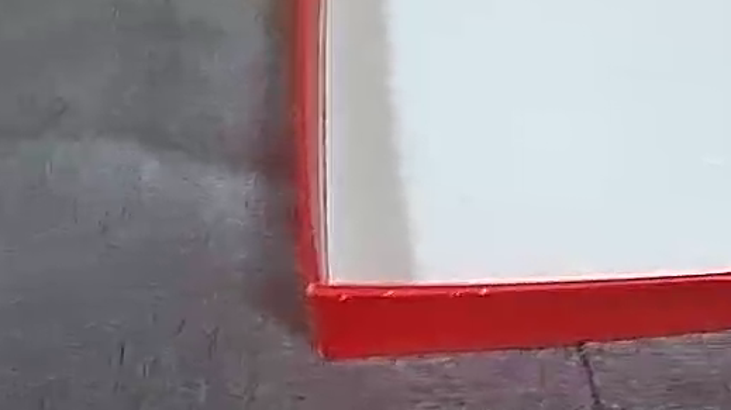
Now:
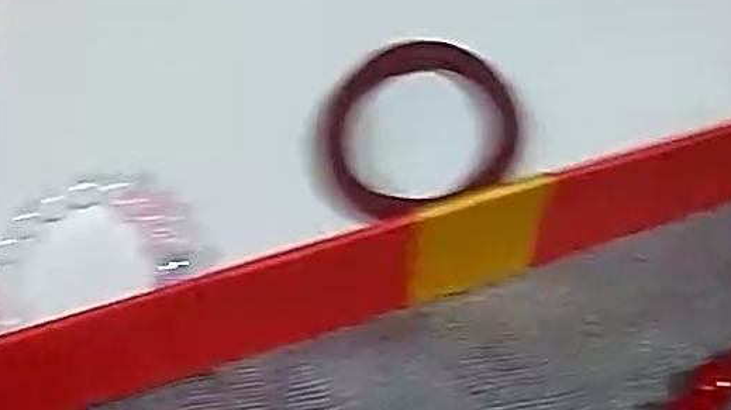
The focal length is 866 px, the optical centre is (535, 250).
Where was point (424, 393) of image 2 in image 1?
out of view
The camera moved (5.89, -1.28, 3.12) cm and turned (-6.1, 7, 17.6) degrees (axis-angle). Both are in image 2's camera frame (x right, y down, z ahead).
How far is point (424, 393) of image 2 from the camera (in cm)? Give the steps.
Match in image 1: out of view, so can't triangulate
Depth by eye ≈ 15.9 cm
